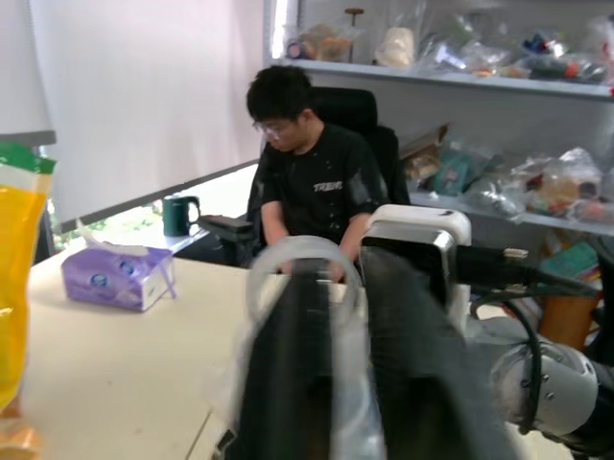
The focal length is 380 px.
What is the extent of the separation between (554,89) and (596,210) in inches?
16.91

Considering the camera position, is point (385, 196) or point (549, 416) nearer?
point (549, 416)

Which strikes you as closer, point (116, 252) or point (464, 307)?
point (464, 307)

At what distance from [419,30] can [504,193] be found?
2.145 feet

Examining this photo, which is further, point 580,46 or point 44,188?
point 580,46

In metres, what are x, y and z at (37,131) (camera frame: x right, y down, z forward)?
(-0.567, -0.219, 0.798)

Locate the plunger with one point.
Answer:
(307, 249)

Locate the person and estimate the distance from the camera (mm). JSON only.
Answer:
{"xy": [307, 183], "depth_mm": 1164}

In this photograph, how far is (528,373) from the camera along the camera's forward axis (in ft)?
0.74

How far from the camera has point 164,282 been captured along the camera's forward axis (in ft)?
1.85

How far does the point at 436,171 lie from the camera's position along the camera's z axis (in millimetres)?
1460

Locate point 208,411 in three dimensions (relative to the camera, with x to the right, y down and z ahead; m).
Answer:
(-0.097, 0.177, 0.378)

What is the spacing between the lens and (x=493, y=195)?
4.436ft

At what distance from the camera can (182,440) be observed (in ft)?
1.13

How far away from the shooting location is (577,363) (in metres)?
0.23

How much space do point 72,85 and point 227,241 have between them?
0.56 metres

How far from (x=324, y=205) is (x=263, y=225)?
210mm

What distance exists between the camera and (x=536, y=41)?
121.8cm

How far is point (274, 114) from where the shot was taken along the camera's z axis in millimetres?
1054
